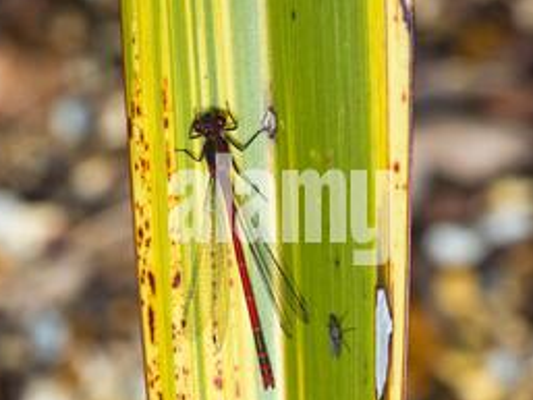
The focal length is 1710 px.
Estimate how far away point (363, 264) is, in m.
0.22
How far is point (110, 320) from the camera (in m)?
0.33
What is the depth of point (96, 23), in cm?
35.3
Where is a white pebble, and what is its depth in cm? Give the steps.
Location: (453, 245)
Endpoints: (424, 241), (484, 251)
Size in the image = √((484 − 424)² + (251 − 241)²) = 61 px
True size ≈ 1.2 cm
Distance from the camera = focal length × true size / size in the image = 1710 × 1.2 / 61 = 33.6 cm
